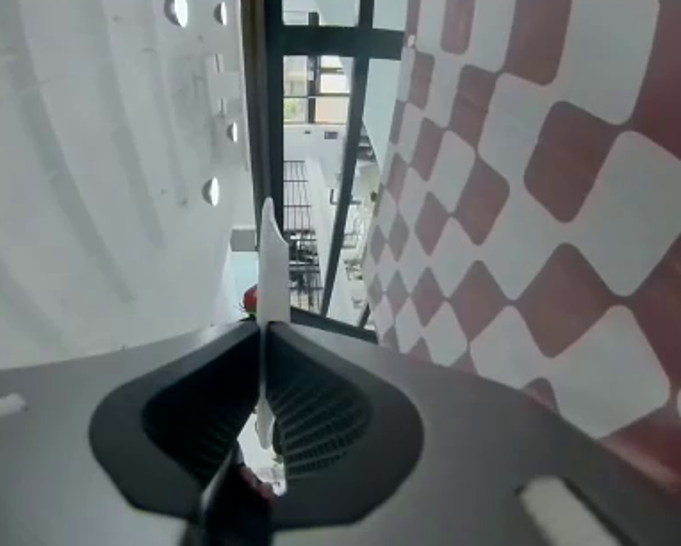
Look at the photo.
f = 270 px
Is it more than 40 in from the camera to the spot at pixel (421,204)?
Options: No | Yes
No
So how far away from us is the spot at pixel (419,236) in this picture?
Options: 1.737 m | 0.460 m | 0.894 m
0.460 m
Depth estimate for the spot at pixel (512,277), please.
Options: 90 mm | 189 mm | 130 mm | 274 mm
274 mm
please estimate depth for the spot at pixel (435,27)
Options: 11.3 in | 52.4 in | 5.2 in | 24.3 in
11.3 in
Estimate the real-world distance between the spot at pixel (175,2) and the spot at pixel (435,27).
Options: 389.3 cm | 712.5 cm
389.3 cm
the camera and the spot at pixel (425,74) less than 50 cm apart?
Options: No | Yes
Yes
